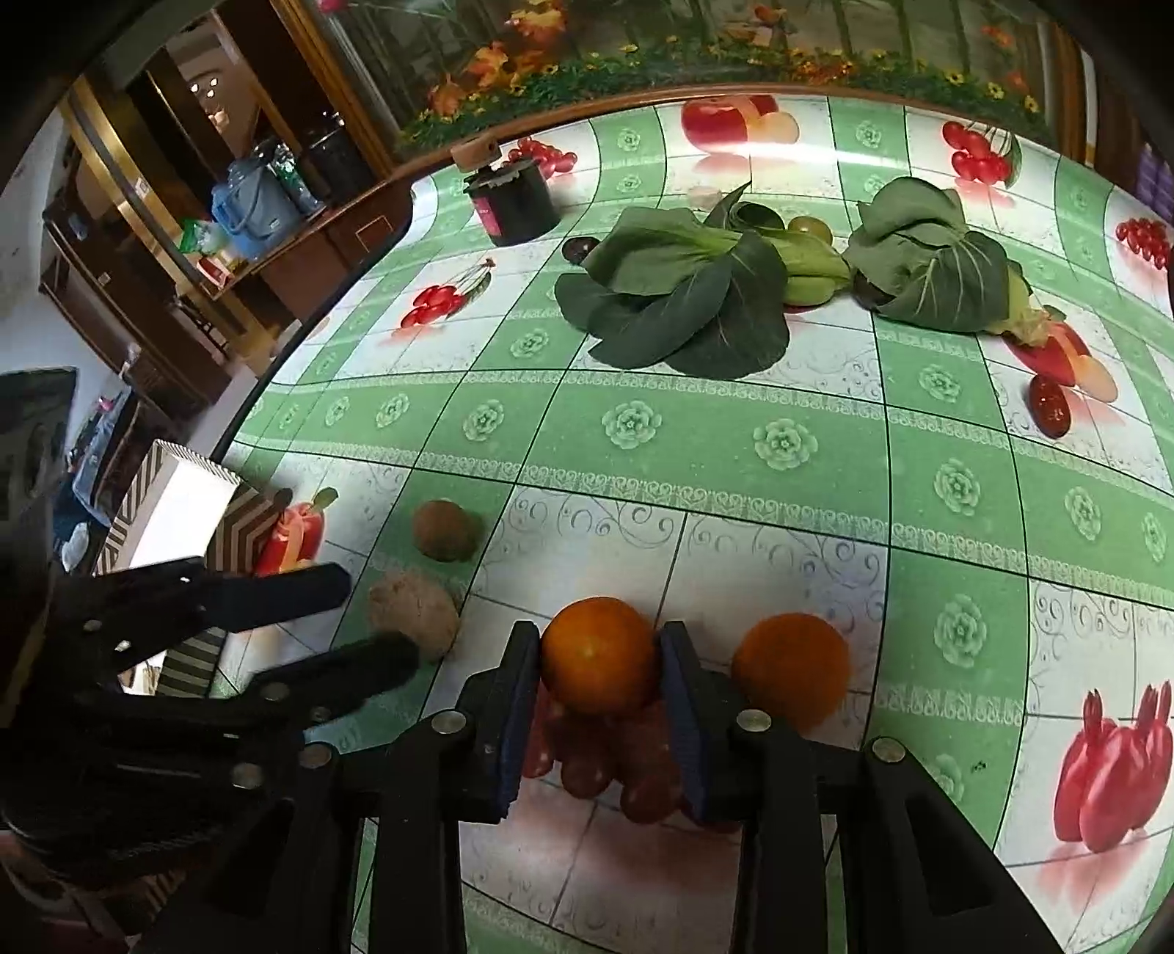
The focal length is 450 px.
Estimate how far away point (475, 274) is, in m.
0.285
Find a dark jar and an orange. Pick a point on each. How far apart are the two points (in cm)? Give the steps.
Dark jar: at (514, 202), depth ≈ 26.1 cm
Orange: at (599, 654), depth ≈ 10.8 cm
Offset in the image plane ≈ 26.6 cm
Depth offset = 26.1 − 10.8 = 15.3 cm
Distance = √(offset in the image plane² + depth offset²) = √(26.6² + 15.3²) = 30.7 cm
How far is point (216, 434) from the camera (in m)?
2.181
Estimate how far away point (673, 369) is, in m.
0.180
